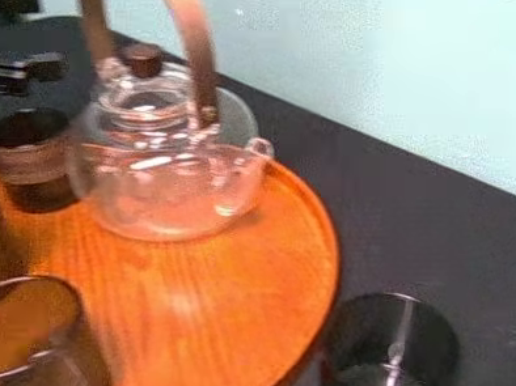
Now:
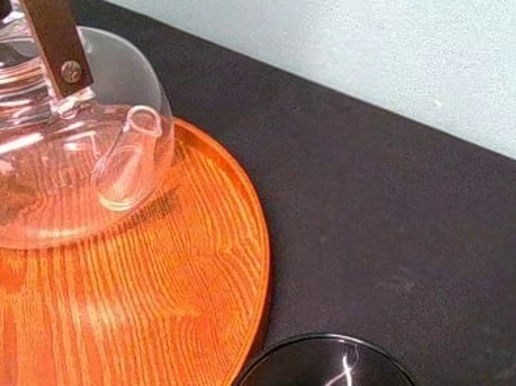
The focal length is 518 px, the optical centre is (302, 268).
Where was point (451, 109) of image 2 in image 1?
[472, 157]
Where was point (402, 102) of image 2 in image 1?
[434, 151]
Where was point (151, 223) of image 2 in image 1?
[242, 229]
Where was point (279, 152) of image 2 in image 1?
[337, 183]
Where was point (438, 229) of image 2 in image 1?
[461, 244]
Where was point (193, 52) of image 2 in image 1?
[263, 106]
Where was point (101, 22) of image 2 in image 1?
hidden
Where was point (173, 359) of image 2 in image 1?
[265, 321]
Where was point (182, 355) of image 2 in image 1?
[272, 318]
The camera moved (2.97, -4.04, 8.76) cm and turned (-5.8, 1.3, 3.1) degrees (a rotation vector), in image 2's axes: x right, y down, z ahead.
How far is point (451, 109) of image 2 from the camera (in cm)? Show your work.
In image 1: (472, 157)
Lens distortion: small
Without the rotation = (472, 157) rotated by (5.8, -1.3, -3.1) degrees = (456, 93)
Shift in y = 93 − 109 = -16 px
Pixels from centre = 93 − 268 = -175 px
Depth = (focal length × move down − pixels from centre × move ahead) / shift = (518 × (-4.04) − (-175) × 8.76) / (-16) = (-2092.72 − (-1533)) / (-16) = -559.72 / (-16) = 35.0 cm
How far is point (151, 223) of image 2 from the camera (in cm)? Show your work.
In image 1: (242, 229)
Lens distortion: small
Without the rotation = (242, 229) rotated by (5.8, -1.3, -3.1) degrees = (226, 179)
Shift in x = 226 − 151 = 75 px
Pixels from centre = 226 − 302 = -76 px
Depth = (focal length × move right − pixels from centre × move ahead) / shift = (518 × 2.97 − (-76) × 8.76) / 75 = (1538.46 − (-665.76)) / 75 = 2204.22 / 75 = 29.4 cm
